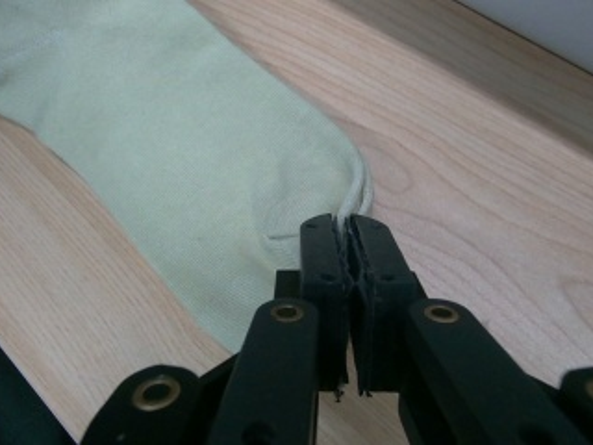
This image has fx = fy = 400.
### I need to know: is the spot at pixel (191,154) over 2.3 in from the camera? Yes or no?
yes

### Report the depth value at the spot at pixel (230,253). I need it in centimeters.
I'd say 11.9 cm.

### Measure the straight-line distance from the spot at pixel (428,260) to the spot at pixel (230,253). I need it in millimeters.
About 61 mm.

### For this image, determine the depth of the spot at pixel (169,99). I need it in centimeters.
Its depth is about 15.1 cm.

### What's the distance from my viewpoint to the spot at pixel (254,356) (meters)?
Close to 0.060 m.

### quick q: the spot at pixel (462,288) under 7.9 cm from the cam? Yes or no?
no

